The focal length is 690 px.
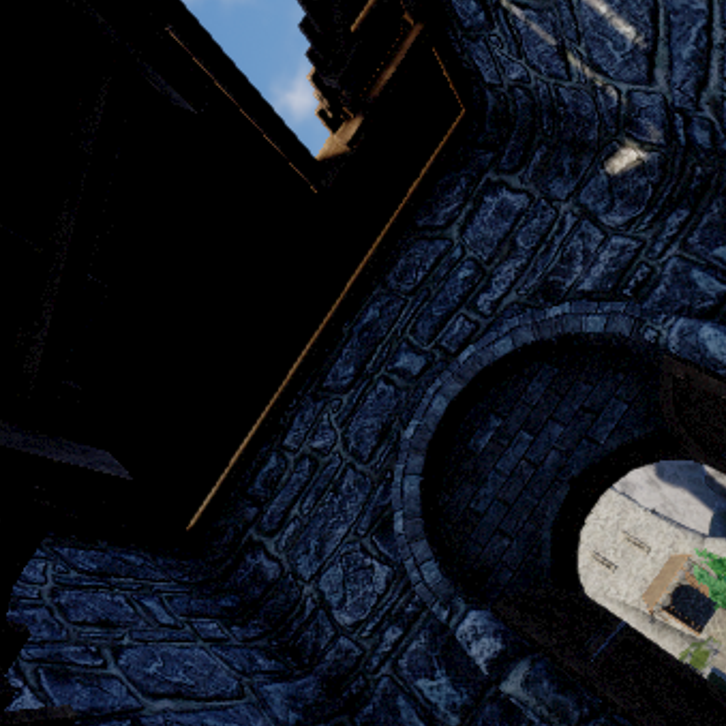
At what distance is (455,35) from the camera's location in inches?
273

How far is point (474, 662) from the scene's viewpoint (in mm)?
5798

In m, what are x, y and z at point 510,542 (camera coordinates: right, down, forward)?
(1.40, 1.76, 6.60)

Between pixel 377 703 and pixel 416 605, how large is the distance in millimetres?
967

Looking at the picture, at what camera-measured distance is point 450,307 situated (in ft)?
24.0

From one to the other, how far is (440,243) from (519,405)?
198 cm

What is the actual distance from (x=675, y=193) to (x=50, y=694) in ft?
21.4

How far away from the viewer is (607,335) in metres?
6.44

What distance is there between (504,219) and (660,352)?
214 cm

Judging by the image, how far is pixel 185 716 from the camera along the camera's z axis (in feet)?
15.3

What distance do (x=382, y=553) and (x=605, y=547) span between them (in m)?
62.6

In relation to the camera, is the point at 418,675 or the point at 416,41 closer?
the point at 418,675

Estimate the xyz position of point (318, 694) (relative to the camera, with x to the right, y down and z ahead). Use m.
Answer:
(-0.43, 3.14, 6.21)

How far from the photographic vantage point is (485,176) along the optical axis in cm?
768

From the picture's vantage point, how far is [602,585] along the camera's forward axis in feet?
204

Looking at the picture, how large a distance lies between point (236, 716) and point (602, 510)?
212 feet

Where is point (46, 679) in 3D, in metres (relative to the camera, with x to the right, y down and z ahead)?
(-2.02, 2.03, 4.10)

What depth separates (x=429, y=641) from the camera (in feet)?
20.4

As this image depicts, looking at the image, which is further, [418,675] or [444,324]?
[444,324]

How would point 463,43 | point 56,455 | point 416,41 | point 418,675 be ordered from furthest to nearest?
point 463,43, point 416,41, point 418,675, point 56,455

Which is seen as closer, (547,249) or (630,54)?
(630,54)

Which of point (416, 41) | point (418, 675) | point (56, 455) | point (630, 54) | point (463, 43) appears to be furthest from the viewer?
point (463, 43)

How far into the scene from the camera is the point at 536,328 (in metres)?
6.71
